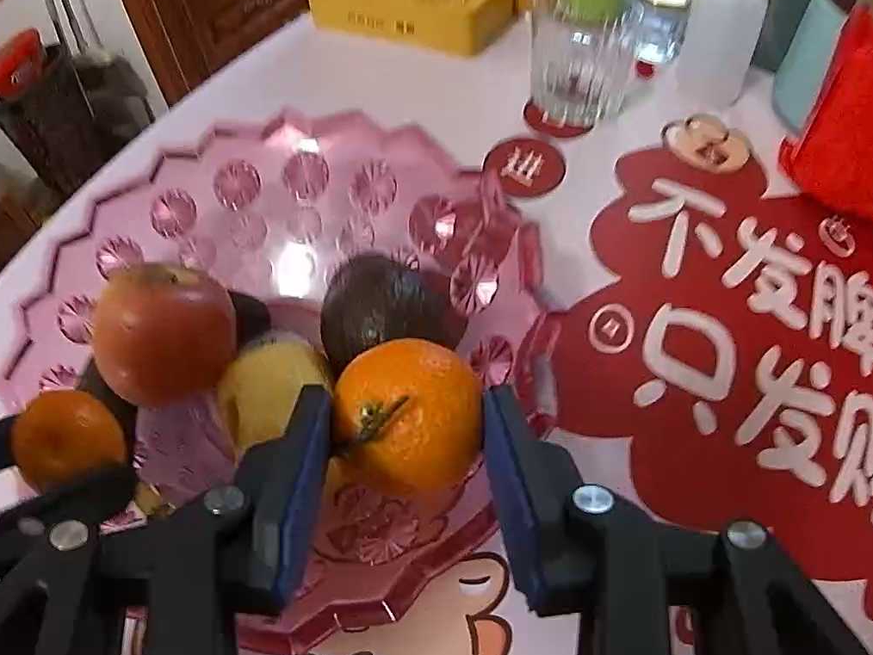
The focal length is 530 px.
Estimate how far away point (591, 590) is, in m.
0.063
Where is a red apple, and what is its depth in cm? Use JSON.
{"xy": [162, 320], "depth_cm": 20.3}
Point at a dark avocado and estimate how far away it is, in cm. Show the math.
Location: (377, 300)
Edges: (320, 319), (444, 293)
Size in the image = √((444 − 320)² + (319 − 293)²) = 127 px
Physical size ≈ 5.5 cm
Distance from the camera = focal length × physical size ÷ size in the image = 530 × 5.5 ÷ 127 = 23.0 cm
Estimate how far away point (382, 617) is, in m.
0.143
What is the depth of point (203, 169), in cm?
29.8
